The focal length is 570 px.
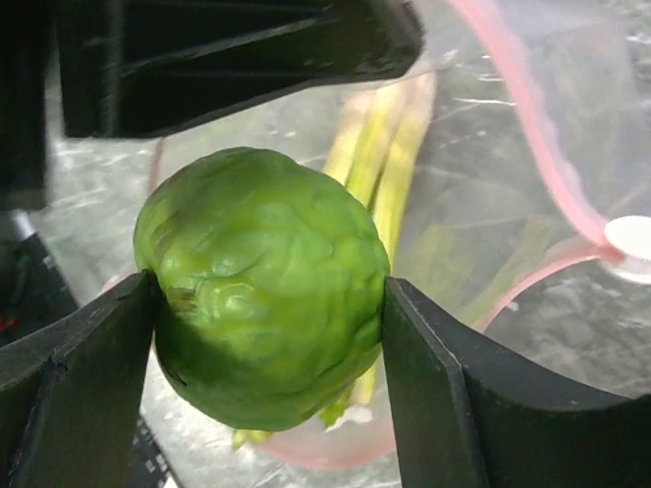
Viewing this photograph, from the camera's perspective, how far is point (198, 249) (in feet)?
0.433

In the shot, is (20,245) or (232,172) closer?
(232,172)

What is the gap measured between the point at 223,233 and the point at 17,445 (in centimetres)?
6.9

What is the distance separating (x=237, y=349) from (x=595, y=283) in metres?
0.329

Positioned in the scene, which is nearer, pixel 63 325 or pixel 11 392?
pixel 11 392

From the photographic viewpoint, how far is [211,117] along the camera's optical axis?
12.5 cm

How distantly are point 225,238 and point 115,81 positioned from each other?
47 millimetres

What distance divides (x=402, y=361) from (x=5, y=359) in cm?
7.6

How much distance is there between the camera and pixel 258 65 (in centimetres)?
12.5

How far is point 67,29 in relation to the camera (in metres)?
0.081

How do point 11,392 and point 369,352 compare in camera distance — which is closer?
point 11,392

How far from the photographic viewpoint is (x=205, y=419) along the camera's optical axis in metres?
0.397

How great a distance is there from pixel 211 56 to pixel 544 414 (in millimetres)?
95

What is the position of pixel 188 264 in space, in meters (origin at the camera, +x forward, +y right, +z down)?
(0.131, -0.032, 0.005)

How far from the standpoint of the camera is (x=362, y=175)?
38.3cm

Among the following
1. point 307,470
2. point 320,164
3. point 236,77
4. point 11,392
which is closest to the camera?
point 11,392

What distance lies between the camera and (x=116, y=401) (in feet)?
0.368

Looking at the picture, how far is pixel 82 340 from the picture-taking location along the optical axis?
9.6 cm

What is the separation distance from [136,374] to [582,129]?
38.5cm

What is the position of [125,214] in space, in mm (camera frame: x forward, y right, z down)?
(441, -160, -24)

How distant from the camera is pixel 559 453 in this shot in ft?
0.178

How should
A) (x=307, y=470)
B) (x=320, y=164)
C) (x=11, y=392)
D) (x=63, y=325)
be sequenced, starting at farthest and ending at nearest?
(x=320, y=164) → (x=307, y=470) → (x=63, y=325) → (x=11, y=392)

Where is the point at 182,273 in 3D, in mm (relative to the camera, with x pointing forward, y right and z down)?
(131, -34, 7)
